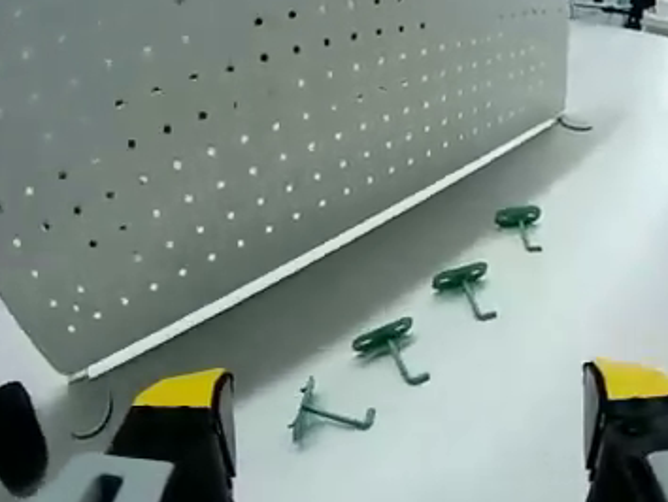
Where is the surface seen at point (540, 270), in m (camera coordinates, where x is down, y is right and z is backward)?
(0.020, 0.166, -0.293)

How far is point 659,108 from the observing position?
517mm

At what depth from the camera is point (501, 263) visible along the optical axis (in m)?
0.31

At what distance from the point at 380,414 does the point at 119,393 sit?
7.74 inches

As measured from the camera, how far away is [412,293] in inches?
12.03

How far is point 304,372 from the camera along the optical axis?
10.40 inches

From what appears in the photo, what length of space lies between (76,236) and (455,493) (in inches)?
10.73

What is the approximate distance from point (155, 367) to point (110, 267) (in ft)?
0.28

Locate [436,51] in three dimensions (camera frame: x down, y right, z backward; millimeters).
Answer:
(-184, 92, -329)

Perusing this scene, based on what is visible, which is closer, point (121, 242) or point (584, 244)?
point (121, 242)

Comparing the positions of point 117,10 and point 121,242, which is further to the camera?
point 121,242

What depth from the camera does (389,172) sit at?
1.201 feet

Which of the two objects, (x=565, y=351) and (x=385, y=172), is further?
(x=385, y=172)

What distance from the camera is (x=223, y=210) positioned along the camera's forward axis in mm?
287

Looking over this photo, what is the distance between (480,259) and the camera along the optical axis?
0.32 meters

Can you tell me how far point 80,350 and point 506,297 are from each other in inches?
13.12

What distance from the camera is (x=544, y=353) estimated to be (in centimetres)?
23.4
